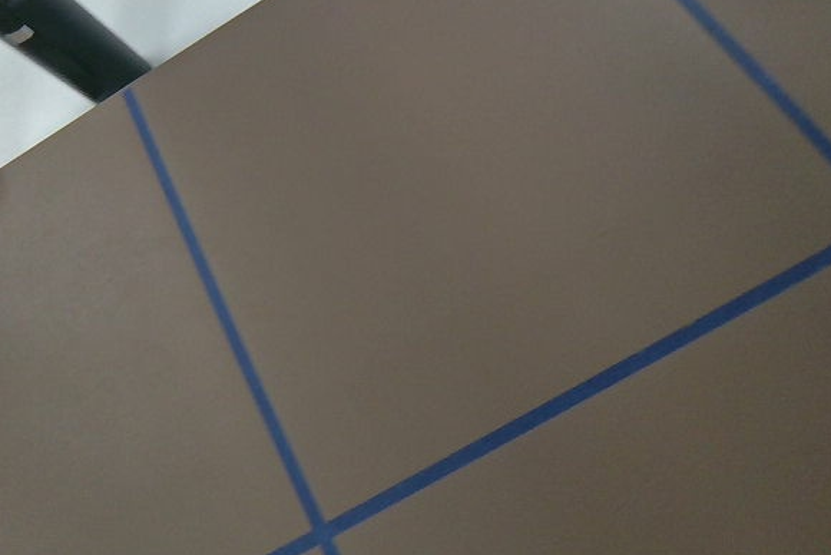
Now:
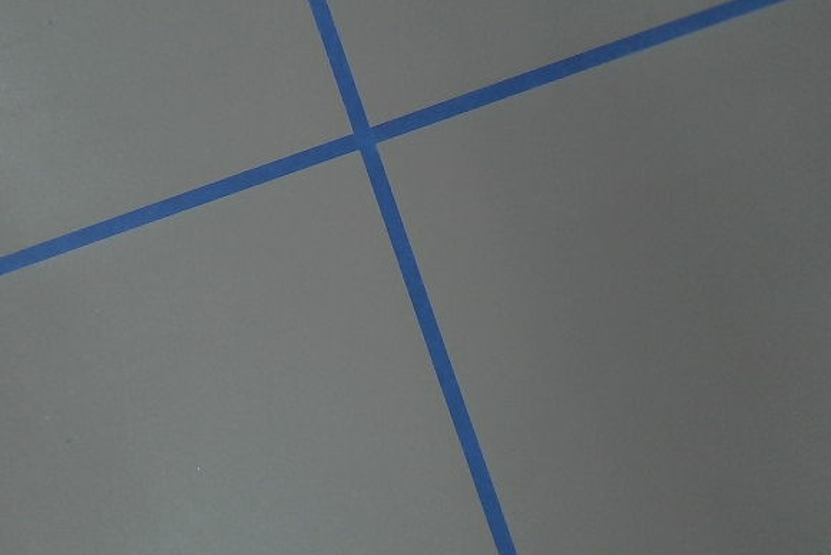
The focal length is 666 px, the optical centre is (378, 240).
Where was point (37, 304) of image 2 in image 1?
out of view
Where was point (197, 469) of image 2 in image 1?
out of view
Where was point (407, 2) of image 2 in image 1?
[344, 403]
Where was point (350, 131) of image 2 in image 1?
[309, 528]
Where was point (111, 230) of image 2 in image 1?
out of view
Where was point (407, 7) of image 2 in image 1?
[344, 408]
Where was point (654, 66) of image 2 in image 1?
[569, 430]
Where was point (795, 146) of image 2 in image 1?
[730, 493]
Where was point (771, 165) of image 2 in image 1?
[710, 516]
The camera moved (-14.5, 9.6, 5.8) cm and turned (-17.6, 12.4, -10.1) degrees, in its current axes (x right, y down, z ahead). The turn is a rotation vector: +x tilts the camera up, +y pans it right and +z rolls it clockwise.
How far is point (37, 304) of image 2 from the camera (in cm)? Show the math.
Match in image 1: out of view, so can't triangulate
Depth: about 39.7 cm
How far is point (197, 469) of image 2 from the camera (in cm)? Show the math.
Match in image 1: out of view, so can't triangulate
Depth: about 39.4 cm
